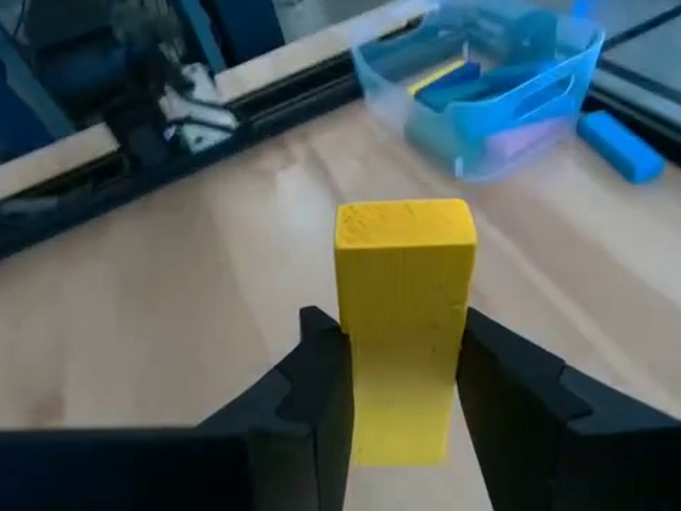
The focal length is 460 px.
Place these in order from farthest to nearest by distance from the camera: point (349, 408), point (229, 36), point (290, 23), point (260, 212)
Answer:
point (290, 23) > point (229, 36) > point (260, 212) > point (349, 408)

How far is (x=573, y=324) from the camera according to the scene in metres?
0.280

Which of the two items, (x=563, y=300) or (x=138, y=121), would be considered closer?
(x=563, y=300)

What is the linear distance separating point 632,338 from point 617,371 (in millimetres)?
25

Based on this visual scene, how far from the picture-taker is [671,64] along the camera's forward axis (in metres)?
1.691

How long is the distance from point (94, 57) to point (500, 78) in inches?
13.66

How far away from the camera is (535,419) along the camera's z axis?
0.062m

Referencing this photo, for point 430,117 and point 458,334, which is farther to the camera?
point 430,117

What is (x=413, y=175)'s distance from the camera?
0.404 metres

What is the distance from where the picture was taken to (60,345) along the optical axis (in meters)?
0.368

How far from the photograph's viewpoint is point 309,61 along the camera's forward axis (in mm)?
593

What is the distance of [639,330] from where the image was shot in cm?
26.7

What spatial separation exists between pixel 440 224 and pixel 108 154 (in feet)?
1.685

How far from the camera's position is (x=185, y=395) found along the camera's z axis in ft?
1.022

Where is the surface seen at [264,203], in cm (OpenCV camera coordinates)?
(-6.9, -4.7, 42.6)

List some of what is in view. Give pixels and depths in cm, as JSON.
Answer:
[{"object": "yellow block", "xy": [403, 315], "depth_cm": 8.7}]

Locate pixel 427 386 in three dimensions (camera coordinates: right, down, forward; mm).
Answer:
(19, 28, 99)

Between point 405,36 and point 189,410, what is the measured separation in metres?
0.402
